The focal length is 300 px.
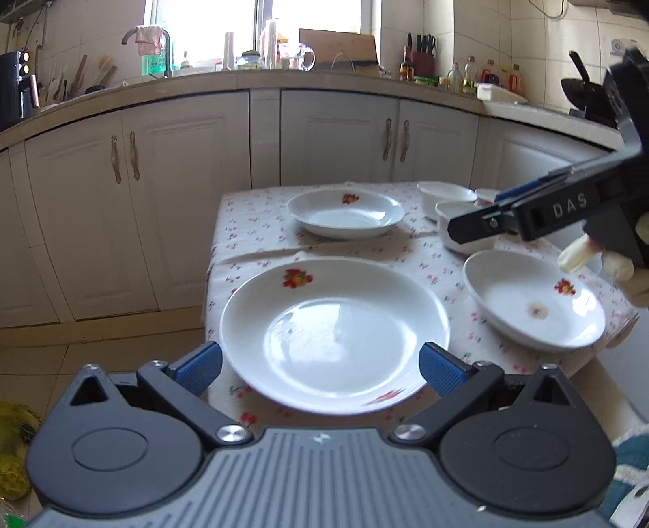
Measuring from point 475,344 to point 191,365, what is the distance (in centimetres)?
23.8

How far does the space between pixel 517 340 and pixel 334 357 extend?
6.42 inches

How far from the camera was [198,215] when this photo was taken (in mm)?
850

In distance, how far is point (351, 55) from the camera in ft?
3.503

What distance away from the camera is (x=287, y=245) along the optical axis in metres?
0.406

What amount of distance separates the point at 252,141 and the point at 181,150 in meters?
0.205

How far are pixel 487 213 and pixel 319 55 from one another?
1246mm

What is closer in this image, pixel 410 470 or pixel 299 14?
pixel 410 470

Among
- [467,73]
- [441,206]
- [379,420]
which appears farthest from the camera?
[467,73]

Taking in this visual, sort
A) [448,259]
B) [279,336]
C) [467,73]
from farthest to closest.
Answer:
[467,73], [448,259], [279,336]

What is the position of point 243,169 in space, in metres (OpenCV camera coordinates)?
(-0.226, -0.298, 0.824)

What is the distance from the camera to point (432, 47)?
3.610ft

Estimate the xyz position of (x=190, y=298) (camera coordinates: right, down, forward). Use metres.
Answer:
(-0.454, 0.090, 0.979)

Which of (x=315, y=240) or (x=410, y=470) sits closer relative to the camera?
(x=410, y=470)

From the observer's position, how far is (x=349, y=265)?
30.8cm

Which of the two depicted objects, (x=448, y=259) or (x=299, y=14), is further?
(x=299, y=14)

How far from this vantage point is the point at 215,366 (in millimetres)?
123

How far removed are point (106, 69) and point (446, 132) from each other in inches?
55.47

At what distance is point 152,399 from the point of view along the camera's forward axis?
78 mm

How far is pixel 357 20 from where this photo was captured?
3.669ft

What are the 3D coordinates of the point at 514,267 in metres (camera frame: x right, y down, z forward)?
(0.246, -0.007, 0.327)

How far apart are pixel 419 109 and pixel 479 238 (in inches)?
35.61

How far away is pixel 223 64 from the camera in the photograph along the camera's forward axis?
3.191ft
